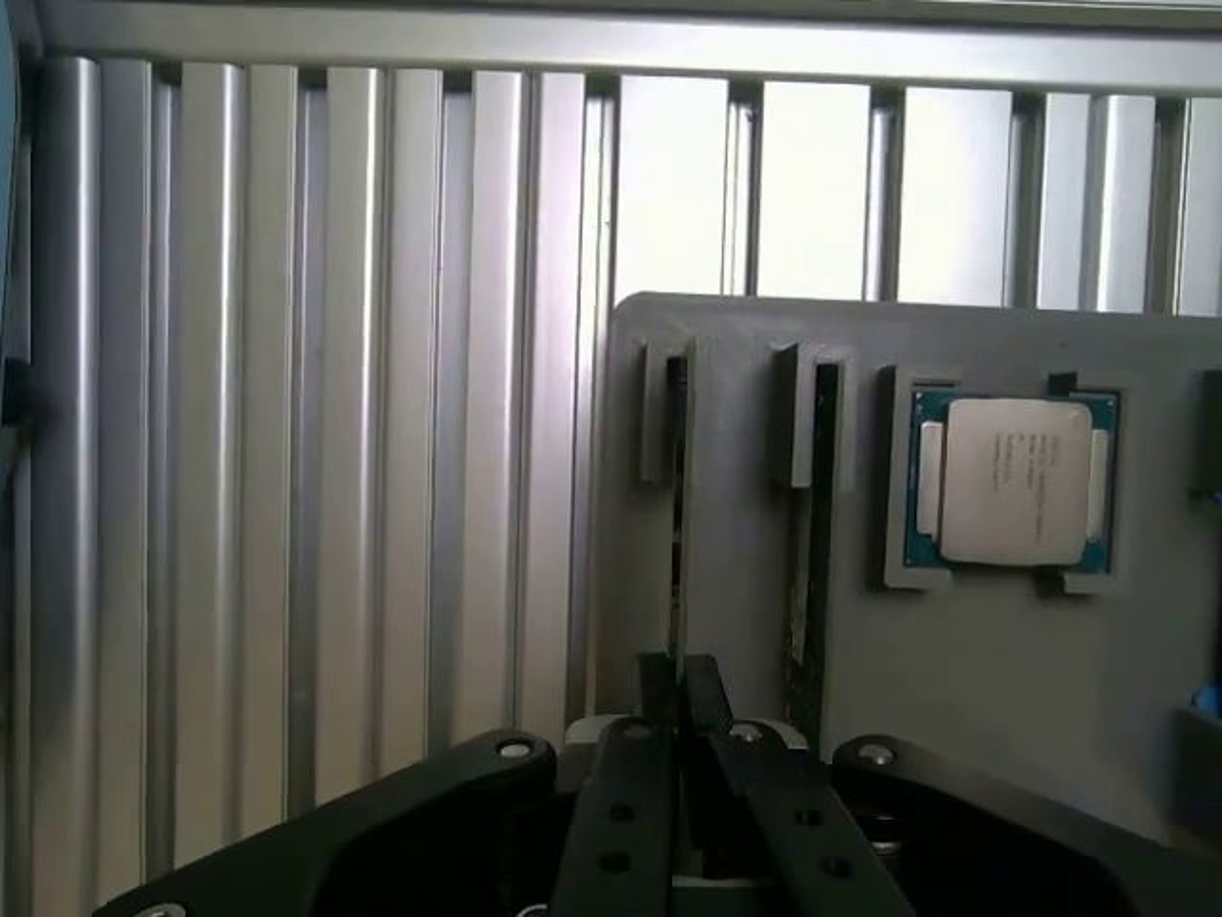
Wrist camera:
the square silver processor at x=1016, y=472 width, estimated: 1.5 in
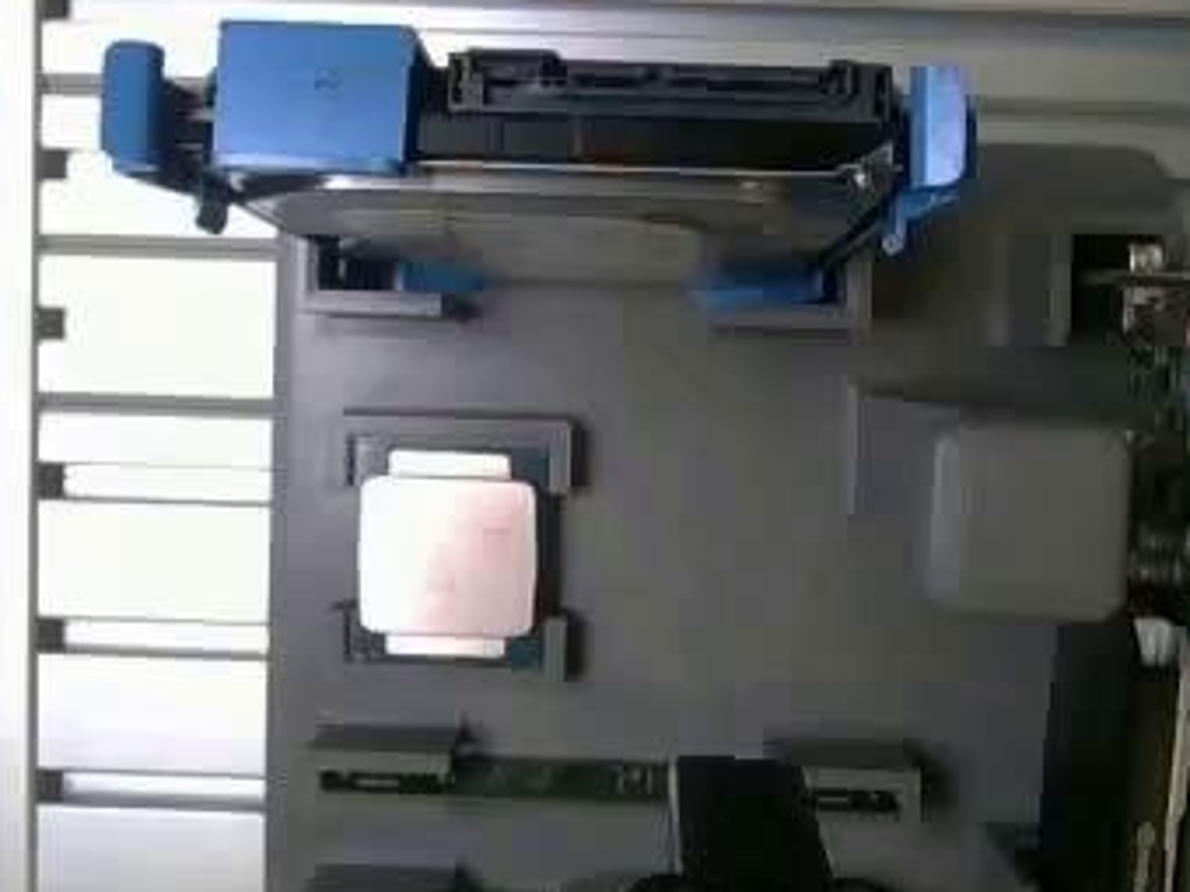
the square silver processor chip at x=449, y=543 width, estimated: 1.7 in
